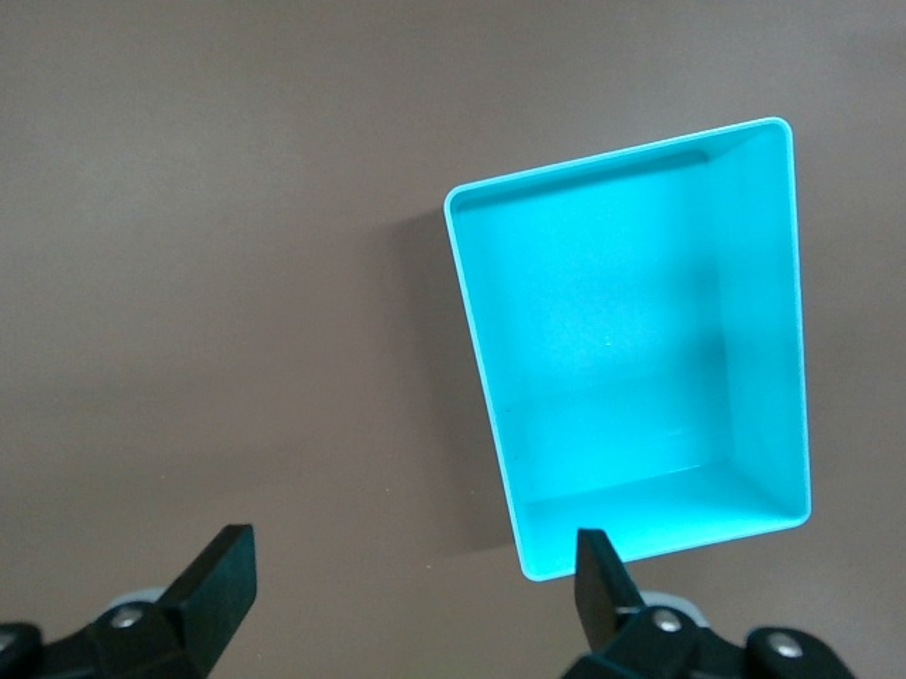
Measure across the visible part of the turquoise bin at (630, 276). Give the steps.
Real size ≈ 25.9 cm
Edge pixels: (482, 385), (800, 318)
Size in the image = √((800 - 482)² + (385 - 318)²) = 325 px
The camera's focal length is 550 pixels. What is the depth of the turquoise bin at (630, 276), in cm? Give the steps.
Distance = focal length × real size / size in the image = 550 × 25.9 / 325 = 43.8 cm
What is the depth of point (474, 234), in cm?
47.3
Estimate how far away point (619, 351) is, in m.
0.504
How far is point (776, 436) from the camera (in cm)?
45.4
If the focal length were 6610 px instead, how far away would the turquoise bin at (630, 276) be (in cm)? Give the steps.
Distance = focal length × real size / size in the image = 6610 × 25.9 / 325 = 526.8 cm
